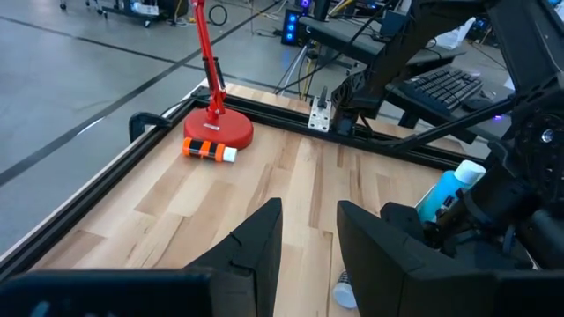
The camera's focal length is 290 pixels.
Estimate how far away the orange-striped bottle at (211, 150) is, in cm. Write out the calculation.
True size ~ 10.0 cm
Edges: (182, 145), (235, 155)
Size in the image = sqrt((235 - 182)**2 + (155 - 145)**2) = 54 px
Distance from the camera = focal length * true size / size in the image = 290 * 10.0 / 54 = 53.7 cm
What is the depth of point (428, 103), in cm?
79.7
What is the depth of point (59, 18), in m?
3.180
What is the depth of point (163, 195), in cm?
45.8
